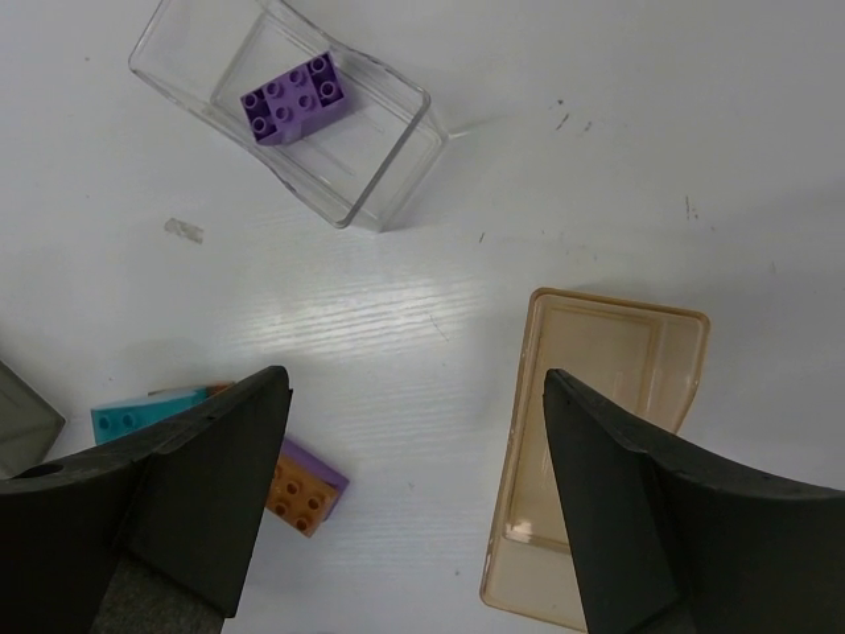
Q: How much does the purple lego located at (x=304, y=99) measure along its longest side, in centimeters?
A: 6.1 centimetres.
